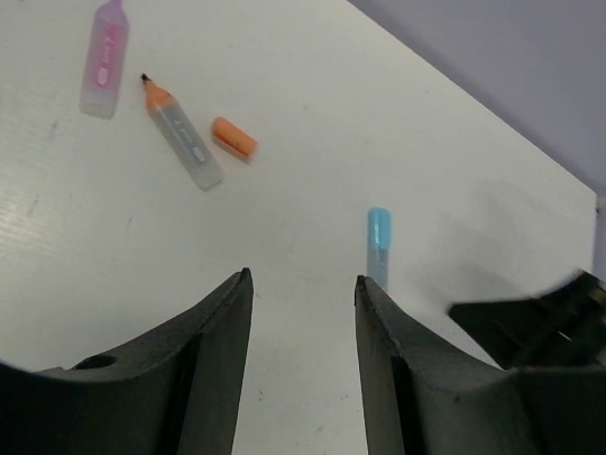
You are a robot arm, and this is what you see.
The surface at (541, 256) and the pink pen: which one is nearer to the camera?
The pink pen is closer to the camera.
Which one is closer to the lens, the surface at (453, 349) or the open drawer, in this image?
I can't spot any open drawer.
